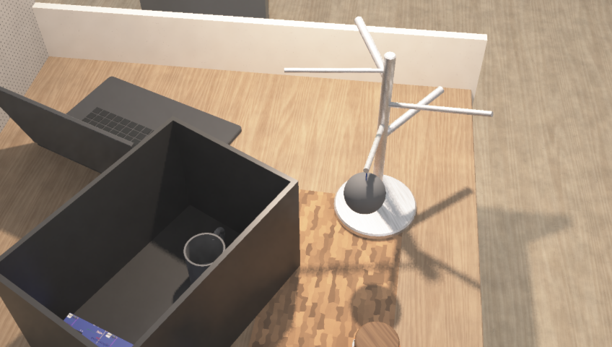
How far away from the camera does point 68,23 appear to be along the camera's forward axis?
154.8cm

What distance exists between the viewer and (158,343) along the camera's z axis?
89.7 cm

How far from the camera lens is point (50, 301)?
3.537 feet

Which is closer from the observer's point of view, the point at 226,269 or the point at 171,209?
the point at 226,269

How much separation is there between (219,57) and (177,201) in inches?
17.14

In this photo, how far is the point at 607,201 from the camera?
7.458 ft

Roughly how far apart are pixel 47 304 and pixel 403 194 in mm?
653

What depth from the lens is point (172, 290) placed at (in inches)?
46.17

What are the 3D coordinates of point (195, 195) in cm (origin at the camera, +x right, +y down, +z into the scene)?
(-20.5, 4.1, 126.7)

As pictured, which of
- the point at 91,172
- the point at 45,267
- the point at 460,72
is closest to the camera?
the point at 45,267

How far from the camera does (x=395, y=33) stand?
145.1 centimetres

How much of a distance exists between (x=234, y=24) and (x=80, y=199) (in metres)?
0.610

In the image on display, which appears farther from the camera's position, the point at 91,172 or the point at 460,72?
the point at 460,72

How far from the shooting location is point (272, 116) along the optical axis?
147.8 centimetres

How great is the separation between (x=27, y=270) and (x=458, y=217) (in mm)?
748

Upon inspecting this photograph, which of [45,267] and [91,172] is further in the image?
[91,172]

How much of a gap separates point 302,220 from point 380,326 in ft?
1.065

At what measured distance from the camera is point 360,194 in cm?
104.9

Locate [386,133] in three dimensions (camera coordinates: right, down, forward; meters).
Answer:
(0.135, -0.067, 1.149)

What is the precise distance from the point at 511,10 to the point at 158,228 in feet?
7.517

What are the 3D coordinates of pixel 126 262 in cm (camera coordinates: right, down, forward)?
(-31.6, 15.6, 120.8)

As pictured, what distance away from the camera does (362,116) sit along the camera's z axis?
1474 mm

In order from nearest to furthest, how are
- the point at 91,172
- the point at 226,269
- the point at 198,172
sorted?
the point at 226,269 → the point at 198,172 → the point at 91,172
